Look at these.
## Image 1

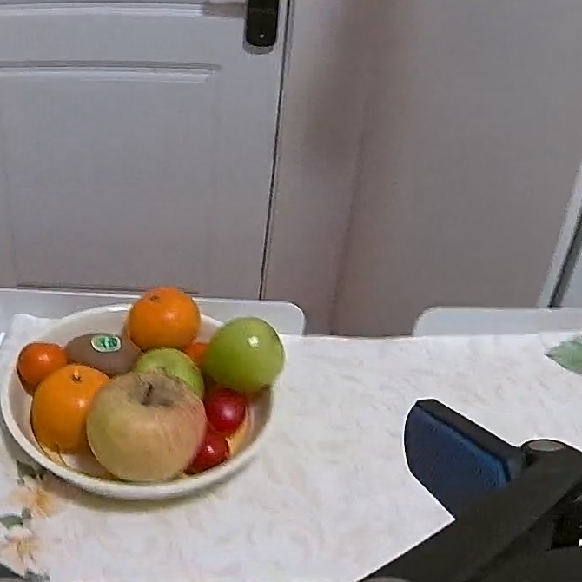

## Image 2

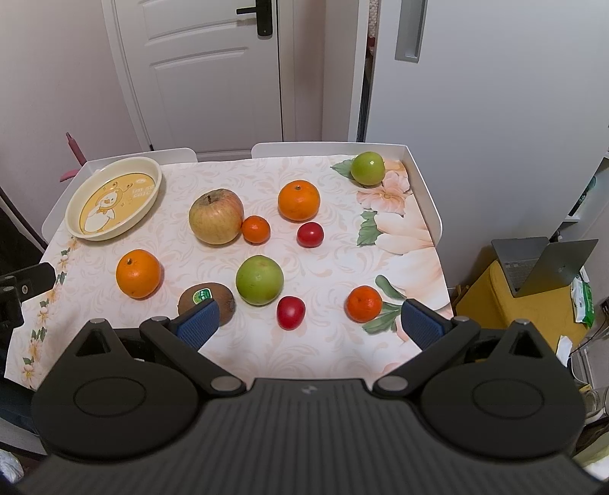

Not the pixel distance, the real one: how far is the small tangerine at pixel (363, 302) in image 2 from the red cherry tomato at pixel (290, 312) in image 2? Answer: 3 in or so.
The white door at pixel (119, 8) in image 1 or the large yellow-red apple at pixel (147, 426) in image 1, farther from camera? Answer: My answer is the white door.
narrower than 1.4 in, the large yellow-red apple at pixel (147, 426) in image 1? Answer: No
